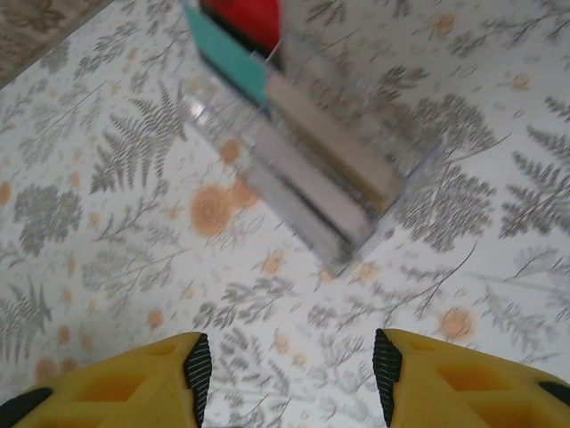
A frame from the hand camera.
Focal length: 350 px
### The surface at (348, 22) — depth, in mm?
271 mm

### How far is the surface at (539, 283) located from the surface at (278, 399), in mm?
204 mm

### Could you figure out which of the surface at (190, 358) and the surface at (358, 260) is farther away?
the surface at (358, 260)

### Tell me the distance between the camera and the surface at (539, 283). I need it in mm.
210 mm

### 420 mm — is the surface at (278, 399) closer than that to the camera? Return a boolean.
true

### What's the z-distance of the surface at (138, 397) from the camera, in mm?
62 mm

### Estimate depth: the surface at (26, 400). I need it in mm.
61 mm

